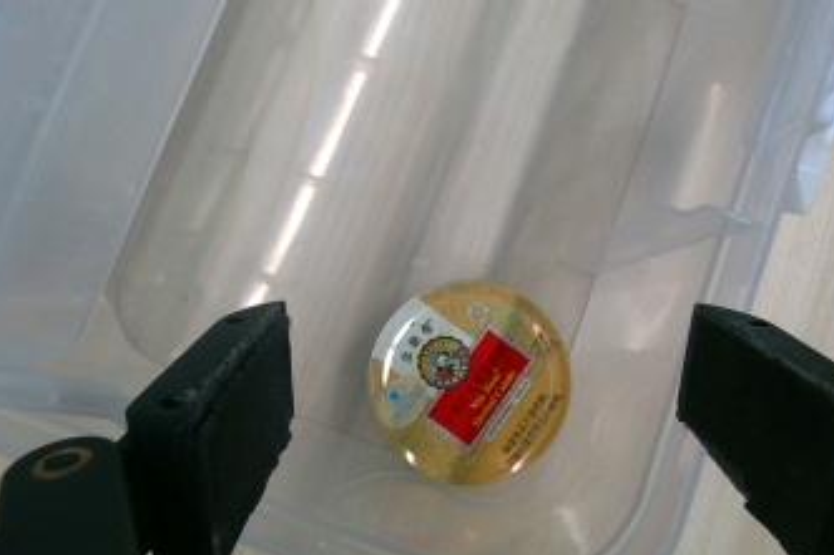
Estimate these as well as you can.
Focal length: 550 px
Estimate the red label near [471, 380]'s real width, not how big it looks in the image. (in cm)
1.6 centimeters

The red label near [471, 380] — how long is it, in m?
It's about 0.035 meters long.

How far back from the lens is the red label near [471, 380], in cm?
The camera is 18.8 centimeters from the red label near [471, 380].

